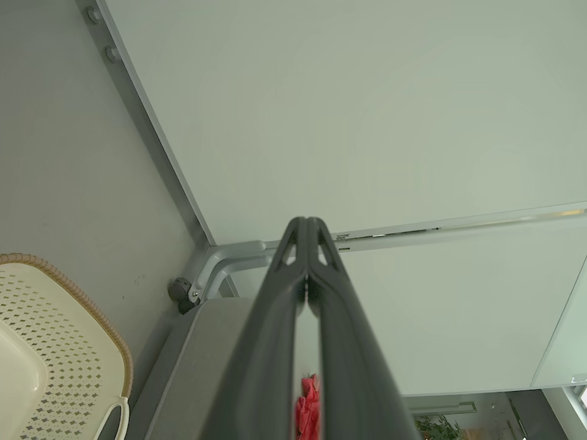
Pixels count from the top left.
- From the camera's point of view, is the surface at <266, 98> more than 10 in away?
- yep
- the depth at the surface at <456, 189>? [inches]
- approximately 31.1 in
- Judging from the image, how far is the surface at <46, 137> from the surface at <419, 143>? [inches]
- approximately 30.9 in
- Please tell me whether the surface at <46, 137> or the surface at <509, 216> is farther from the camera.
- the surface at <509, 216>
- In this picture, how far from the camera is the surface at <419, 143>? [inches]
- approximately 28.5 in
